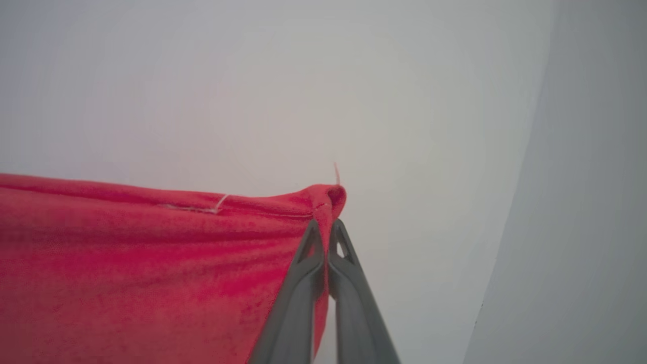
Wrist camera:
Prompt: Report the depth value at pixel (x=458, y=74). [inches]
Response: 13.1 inches

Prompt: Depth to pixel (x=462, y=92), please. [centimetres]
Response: 33.6 centimetres

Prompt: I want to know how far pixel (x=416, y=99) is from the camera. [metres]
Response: 0.338 metres

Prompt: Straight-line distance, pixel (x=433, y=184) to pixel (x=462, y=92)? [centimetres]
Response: 13.1 centimetres

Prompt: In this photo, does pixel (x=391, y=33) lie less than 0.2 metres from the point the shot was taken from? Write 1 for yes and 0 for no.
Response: 0

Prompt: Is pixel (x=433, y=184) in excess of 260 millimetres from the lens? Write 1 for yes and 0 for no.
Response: 1

